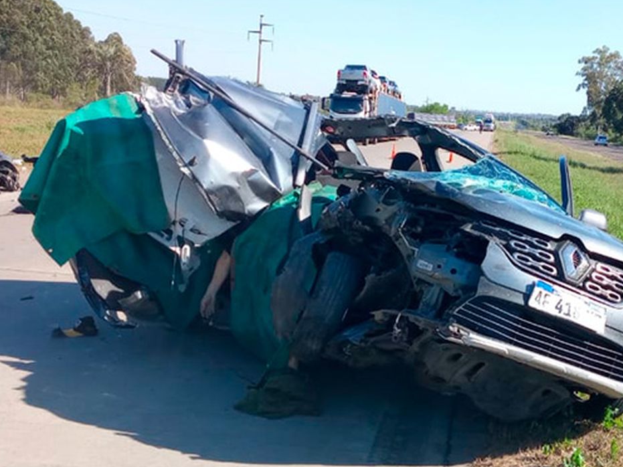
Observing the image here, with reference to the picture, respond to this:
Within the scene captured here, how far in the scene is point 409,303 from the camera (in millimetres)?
5031

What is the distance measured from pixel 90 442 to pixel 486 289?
7.29 ft

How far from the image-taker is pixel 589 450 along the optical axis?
195 inches

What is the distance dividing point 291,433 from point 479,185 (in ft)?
5.57

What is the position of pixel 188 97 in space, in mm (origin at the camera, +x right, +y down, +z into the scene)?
(-871, -963, 6792)

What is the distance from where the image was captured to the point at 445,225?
488 cm

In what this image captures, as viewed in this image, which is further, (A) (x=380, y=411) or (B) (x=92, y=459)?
(A) (x=380, y=411)

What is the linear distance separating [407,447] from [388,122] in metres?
2.63

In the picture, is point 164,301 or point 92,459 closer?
point 92,459

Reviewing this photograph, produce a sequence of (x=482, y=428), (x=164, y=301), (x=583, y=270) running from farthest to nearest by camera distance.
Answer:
1. (x=164, y=301)
2. (x=482, y=428)
3. (x=583, y=270)

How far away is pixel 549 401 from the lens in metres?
4.99

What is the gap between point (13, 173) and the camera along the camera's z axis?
17480mm

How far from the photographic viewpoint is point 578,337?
4.47m

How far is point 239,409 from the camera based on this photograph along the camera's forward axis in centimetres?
561

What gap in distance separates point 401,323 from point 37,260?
645 centimetres

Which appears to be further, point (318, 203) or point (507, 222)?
point (318, 203)

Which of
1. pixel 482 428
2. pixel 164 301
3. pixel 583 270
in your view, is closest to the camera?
pixel 583 270

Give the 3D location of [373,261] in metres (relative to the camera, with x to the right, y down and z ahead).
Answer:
(0.35, 0.16, 5.42)

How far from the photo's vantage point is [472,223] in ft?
15.3

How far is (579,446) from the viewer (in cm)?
503

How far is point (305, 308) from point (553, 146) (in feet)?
216

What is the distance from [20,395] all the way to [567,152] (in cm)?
5803

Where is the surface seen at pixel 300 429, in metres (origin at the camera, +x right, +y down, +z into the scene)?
(-0.06, 1.09, 5.37)
